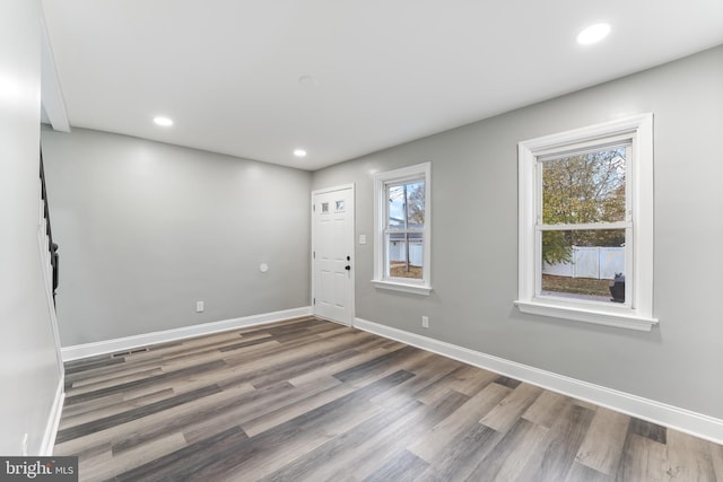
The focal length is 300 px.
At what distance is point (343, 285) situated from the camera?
15.2 ft

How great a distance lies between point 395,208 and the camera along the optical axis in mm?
4141

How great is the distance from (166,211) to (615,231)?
4720 mm

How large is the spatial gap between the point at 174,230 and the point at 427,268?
10.6ft

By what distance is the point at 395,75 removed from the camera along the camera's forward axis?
2301 mm

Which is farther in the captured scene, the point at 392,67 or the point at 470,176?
the point at 470,176

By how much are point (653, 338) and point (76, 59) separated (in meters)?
4.51

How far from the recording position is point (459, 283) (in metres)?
3.28

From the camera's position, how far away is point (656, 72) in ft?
7.07

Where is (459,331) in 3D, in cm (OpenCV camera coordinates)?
(106, 98, 326)

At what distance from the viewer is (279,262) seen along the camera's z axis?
4.86m

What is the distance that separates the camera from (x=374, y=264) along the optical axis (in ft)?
13.8

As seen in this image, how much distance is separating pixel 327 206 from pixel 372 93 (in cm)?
259

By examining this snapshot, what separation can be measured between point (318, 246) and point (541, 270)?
3.34 metres

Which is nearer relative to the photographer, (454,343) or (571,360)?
(571,360)

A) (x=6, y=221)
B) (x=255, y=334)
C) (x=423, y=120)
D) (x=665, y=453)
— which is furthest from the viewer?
(x=255, y=334)

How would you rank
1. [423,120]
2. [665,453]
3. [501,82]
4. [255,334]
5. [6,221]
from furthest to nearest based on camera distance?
[255,334] → [423,120] → [501,82] → [665,453] → [6,221]

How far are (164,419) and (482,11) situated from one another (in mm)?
3344

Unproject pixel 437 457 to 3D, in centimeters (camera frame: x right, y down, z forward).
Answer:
(46, 130, 181)

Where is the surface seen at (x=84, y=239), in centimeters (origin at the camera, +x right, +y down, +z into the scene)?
(-304, -1, 331)

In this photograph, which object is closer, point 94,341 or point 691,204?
point 691,204

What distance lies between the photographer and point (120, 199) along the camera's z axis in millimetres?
3514

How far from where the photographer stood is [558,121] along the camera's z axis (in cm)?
260
